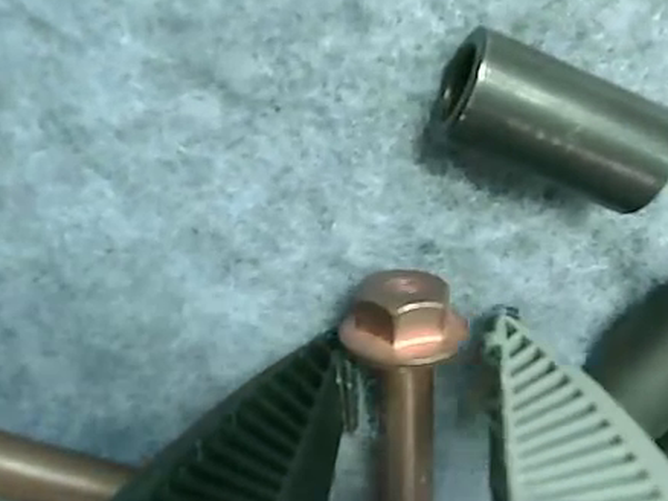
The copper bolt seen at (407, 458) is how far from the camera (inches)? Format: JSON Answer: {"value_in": 4.5}
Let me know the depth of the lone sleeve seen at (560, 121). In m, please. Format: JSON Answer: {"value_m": 0.096}
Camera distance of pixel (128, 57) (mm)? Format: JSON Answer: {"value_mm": 102}
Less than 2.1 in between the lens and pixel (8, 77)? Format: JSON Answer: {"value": false}
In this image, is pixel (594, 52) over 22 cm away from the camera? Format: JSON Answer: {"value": false}
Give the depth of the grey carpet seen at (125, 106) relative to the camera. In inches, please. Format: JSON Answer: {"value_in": 4.1}
